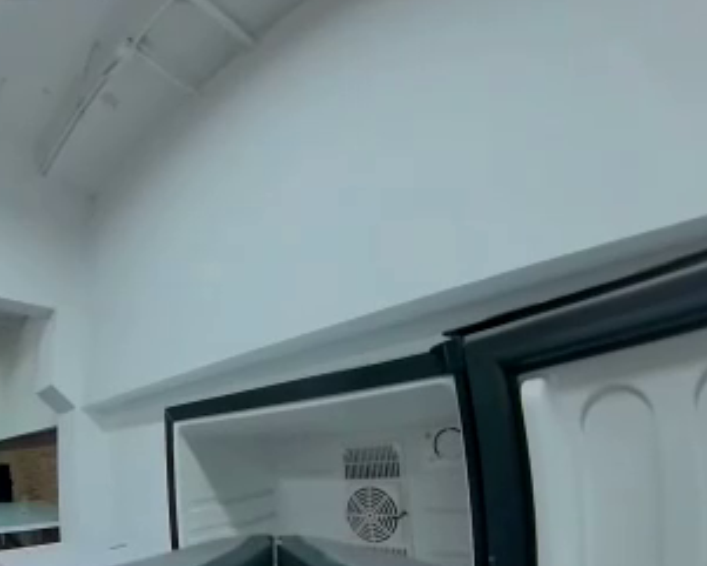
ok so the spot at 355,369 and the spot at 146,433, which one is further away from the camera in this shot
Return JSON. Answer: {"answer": "spot at 146,433"}
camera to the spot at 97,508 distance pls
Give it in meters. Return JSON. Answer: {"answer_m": 1.5}
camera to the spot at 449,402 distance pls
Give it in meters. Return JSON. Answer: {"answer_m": 0.3}
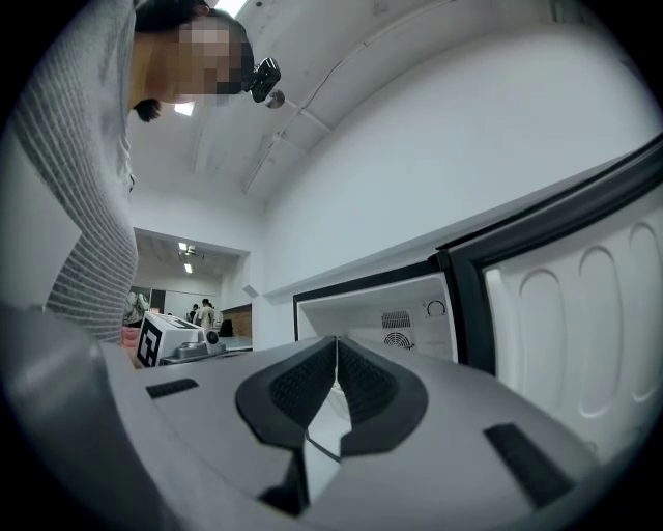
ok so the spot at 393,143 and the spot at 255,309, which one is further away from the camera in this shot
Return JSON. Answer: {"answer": "spot at 255,309"}
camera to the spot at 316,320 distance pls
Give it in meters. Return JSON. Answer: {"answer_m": 0.5}
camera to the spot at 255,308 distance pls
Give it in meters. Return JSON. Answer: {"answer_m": 2.2}
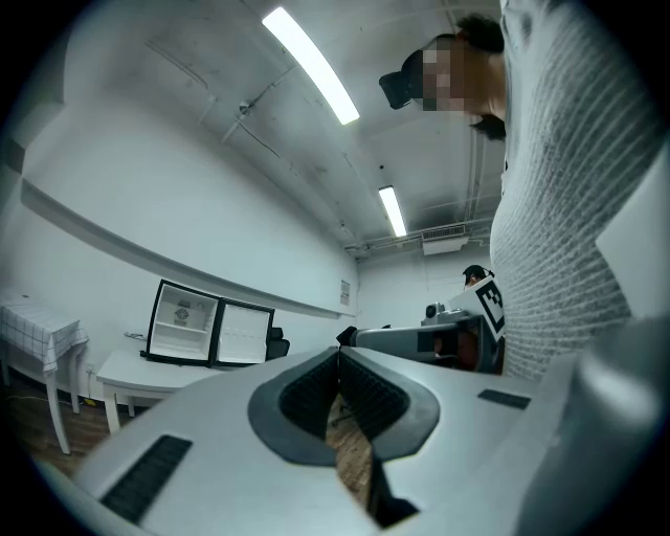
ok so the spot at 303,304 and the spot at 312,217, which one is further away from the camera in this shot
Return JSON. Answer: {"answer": "spot at 312,217"}
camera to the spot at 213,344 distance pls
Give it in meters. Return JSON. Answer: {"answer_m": 0.8}
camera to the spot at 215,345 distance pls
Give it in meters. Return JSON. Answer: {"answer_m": 0.8}
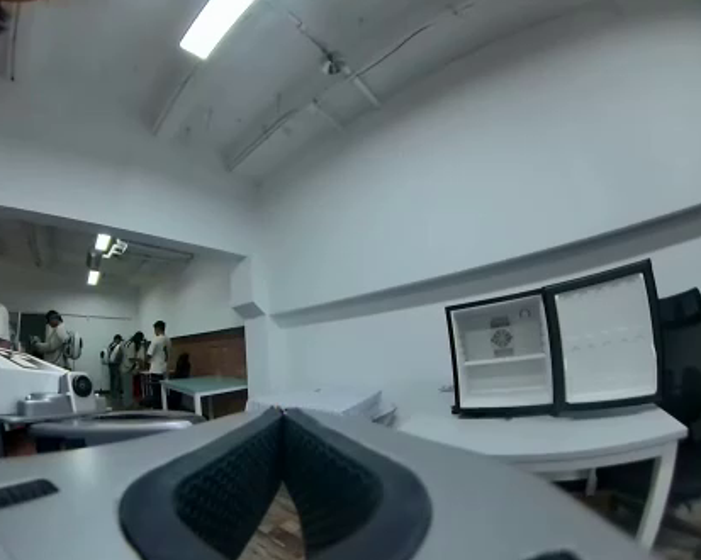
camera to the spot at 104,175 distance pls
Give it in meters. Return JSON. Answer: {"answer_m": 1.5}
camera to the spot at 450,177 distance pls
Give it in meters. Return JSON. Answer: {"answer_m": 1.8}
